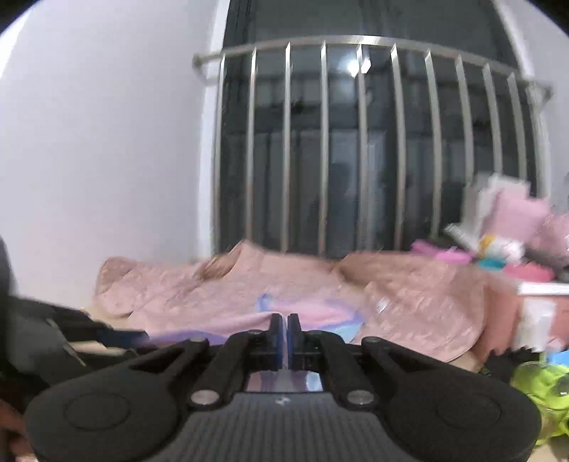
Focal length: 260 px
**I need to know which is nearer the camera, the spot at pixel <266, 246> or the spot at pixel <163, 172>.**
the spot at pixel <163, 172>

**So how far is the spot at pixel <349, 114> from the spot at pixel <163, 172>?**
708 mm

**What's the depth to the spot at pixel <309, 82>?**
858 mm

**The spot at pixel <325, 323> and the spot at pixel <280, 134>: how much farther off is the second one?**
400 mm

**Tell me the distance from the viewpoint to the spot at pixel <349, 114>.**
864 mm

